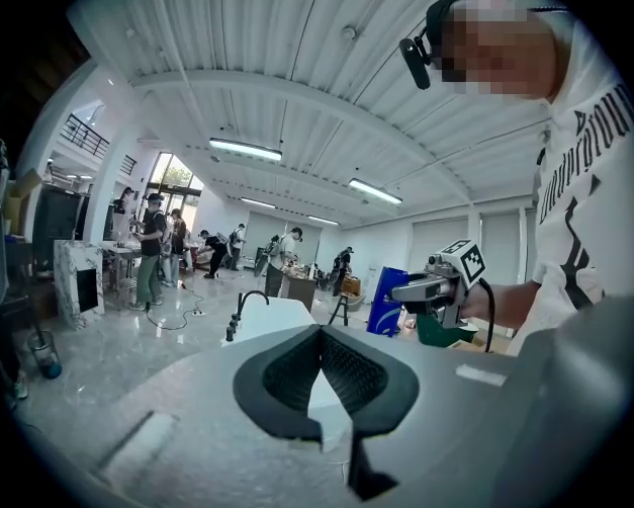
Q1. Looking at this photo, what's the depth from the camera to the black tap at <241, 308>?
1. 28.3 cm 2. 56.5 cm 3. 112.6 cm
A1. 3. 112.6 cm

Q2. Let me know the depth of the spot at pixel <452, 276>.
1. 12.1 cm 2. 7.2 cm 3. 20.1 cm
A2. 3. 20.1 cm

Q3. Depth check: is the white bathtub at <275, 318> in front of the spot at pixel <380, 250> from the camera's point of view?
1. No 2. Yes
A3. 2. Yes

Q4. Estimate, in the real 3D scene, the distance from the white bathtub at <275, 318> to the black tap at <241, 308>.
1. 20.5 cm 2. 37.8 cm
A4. 2. 37.8 cm

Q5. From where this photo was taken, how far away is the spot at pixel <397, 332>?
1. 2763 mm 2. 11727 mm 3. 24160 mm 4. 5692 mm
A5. 1. 2763 mm

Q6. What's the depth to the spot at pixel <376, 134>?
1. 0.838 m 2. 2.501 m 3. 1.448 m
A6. 3. 1.448 m

